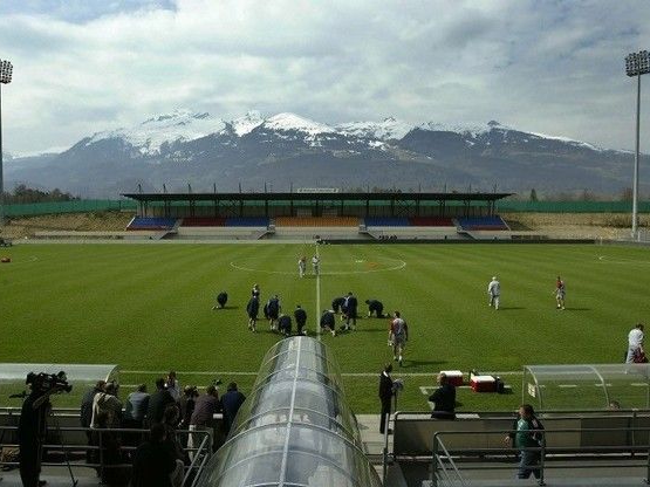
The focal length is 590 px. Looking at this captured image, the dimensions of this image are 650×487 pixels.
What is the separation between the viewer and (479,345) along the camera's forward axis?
841 inches

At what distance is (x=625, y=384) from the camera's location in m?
11.6

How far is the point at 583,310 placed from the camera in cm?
2810

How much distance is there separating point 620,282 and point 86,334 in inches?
1232

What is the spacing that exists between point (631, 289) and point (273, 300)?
876 inches

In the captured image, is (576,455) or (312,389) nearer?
(312,389)

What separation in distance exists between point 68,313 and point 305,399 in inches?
939

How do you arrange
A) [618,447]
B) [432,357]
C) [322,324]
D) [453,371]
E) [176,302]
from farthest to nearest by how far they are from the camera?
[176,302] > [322,324] > [432,357] > [453,371] > [618,447]

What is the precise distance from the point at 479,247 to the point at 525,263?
63.7 feet

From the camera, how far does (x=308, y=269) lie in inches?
1757

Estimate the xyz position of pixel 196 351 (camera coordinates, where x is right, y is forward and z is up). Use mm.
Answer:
(-4474, 20442, -3763)

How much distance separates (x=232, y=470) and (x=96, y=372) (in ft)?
24.0

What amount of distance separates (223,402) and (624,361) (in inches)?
543

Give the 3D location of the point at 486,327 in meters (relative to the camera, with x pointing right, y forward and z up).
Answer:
(6.59, 24.28, -3.42)

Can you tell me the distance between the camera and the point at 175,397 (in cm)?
1167

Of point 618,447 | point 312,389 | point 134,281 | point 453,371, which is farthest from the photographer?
point 134,281

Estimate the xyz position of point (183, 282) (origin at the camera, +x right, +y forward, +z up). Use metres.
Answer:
(-8.94, 37.13, -2.48)

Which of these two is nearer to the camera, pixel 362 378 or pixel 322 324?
pixel 362 378

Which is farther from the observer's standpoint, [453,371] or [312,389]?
[453,371]

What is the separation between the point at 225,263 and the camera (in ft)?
160

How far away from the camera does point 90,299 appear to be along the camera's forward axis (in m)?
31.2

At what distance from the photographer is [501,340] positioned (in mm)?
22236

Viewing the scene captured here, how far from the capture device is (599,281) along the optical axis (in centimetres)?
3793
